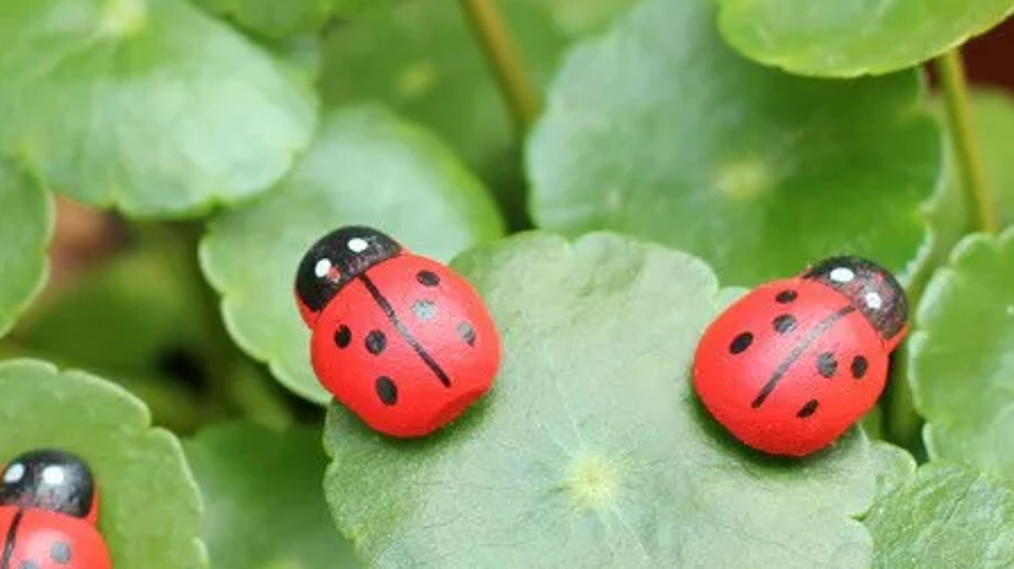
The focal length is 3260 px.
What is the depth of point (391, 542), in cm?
16.1
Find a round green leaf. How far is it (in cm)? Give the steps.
Location: (611, 470)
Edges: (334, 406), (865, 565)
Size in the image = √((865 − 334)² + (565 − 406)²) = 554 px
True size ≈ 2.8 cm
Distance = focal length × true size / size in the image = 3260 × 2.8 / 554 = 16.5 cm
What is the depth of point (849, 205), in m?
0.18
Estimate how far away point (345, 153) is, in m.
0.19
